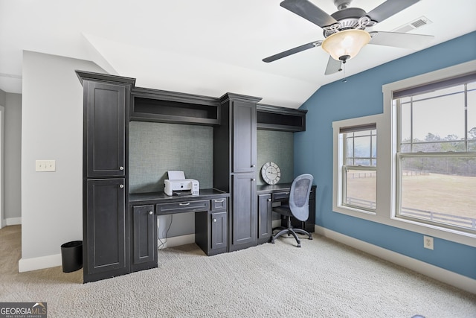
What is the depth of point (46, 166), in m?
2.588
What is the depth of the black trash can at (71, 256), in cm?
249.6
